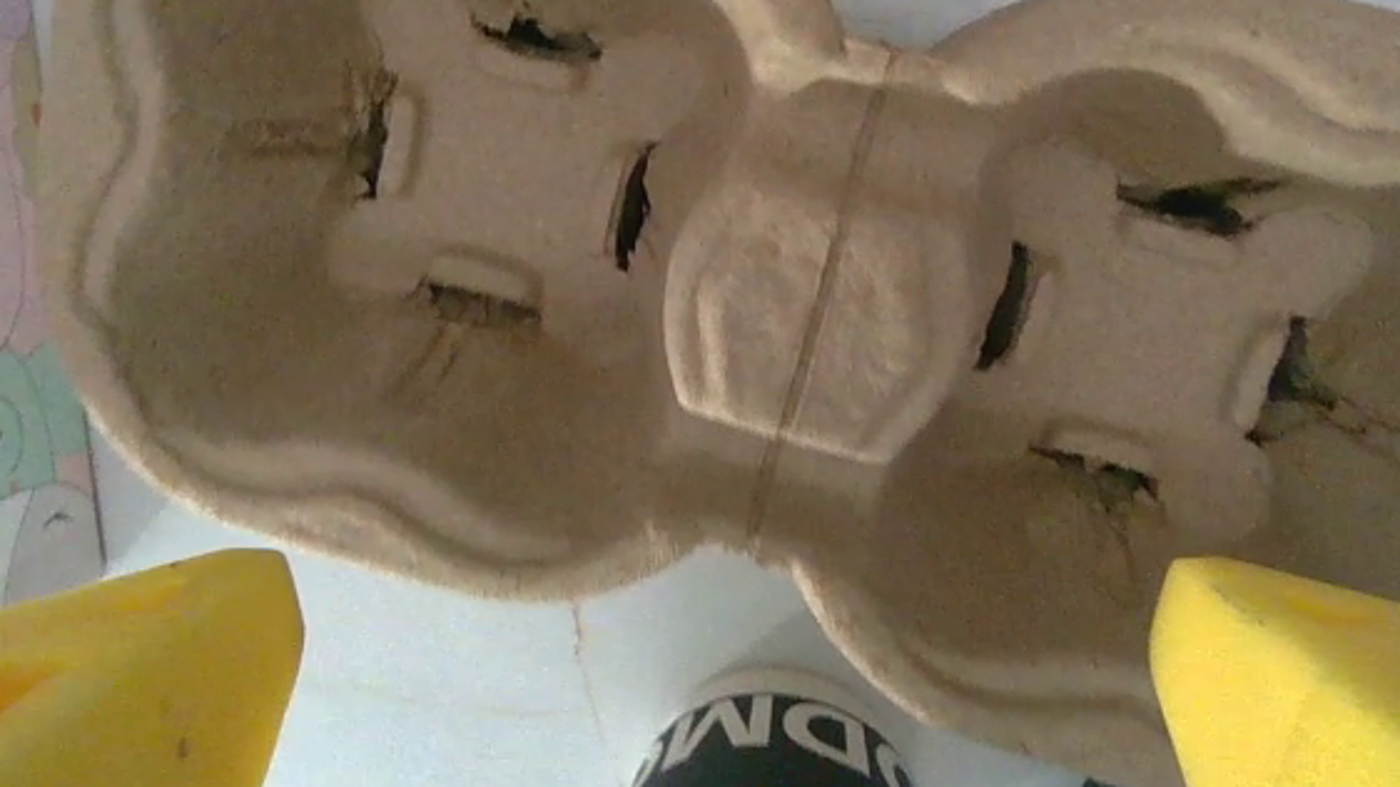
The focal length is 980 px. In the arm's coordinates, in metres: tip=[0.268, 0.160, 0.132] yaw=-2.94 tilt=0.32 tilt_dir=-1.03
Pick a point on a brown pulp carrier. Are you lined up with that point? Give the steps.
Brown pulp carrier: at (743, 277)
Where the gripper would land: (758, 445)
Gap right in the picture ≈ -0.001 m
Gap up in the picture ≈ 0.026 m
Picture right, in the arm's axes = (cos(yaw), sin(yaw)) = (cos(-2.94), sin(-2.94)) = (-0.980, -0.200)
Picture up, in the arm's axes = (-sin(yaw), cos(yaw)) = (0.200, -0.980)
Move = gap right × picture right + gap up × picture up = -0.001 × (-0.980, -0.200) + 0.026 × (0.200, -0.980) = (0.006, -0.025) m
Target = tip + move = (0.268, 0.160) + (0.006, -0.025) = (0.274, 0.135) m
Distance to move = √(0.006² + (-0.025)²) = 0.026 m
Lined up (within 0.02 m)? 0.026 ≥ 0.02, so no
